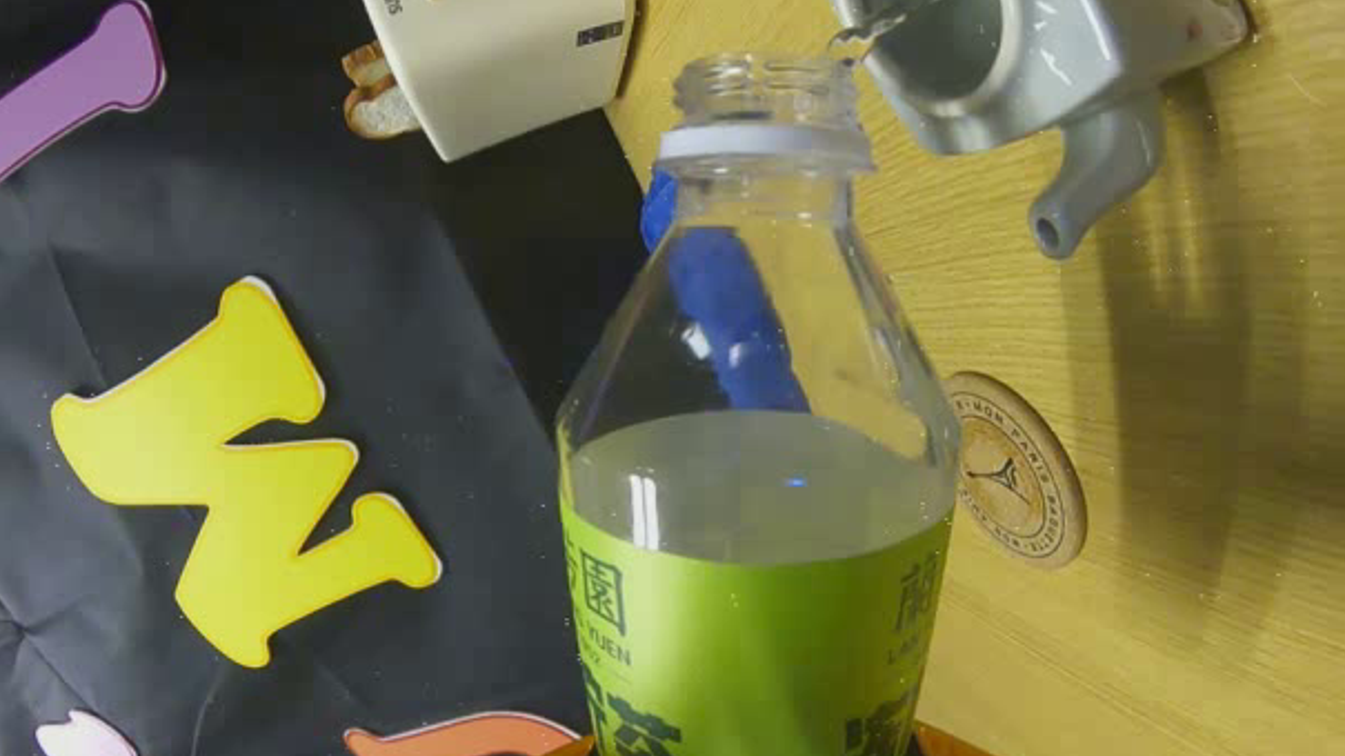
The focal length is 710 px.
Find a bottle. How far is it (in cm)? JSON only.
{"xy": [754, 430], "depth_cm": 8.4}
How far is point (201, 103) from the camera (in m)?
0.40
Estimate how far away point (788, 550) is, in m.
0.08
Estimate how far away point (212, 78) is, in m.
0.40
